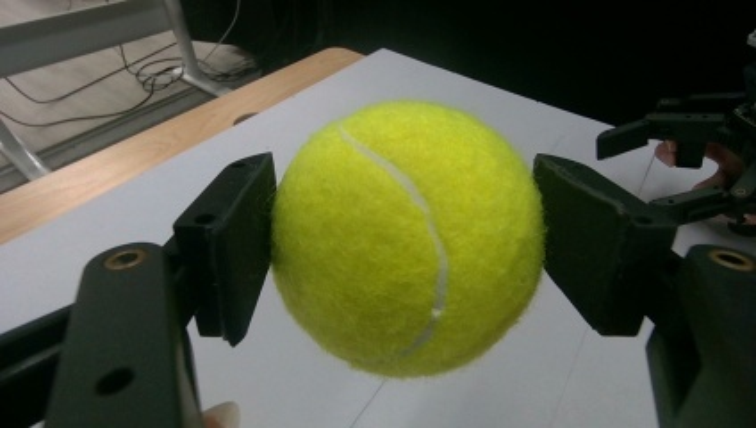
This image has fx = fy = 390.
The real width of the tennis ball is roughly sixty-six millimetres.
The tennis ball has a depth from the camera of eighty millimetres.
